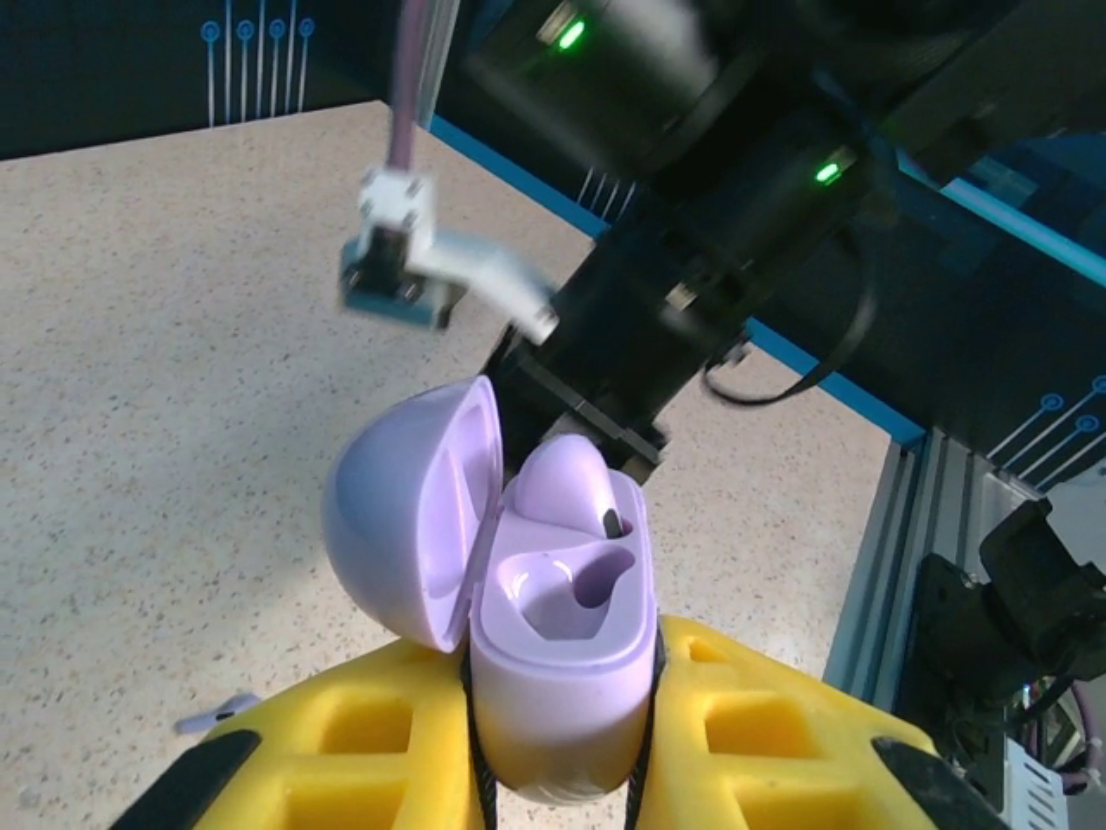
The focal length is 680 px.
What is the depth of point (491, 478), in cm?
9.3
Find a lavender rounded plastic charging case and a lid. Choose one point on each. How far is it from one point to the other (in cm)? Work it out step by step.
Lavender rounded plastic charging case: pixel (540, 569), depth ≈ 7.8 cm
Lid: pixel (417, 485), depth ≈ 6.9 cm
Gap across the image ≈ 1.6 cm
Depth gap = 7.8 − 6.9 = 0.9 cm
Straight-line distance = √(gap across the image² + depth gap²) = √(1.6² + 0.9²) = 1.8 cm
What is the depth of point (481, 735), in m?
0.071
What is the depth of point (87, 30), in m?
0.516
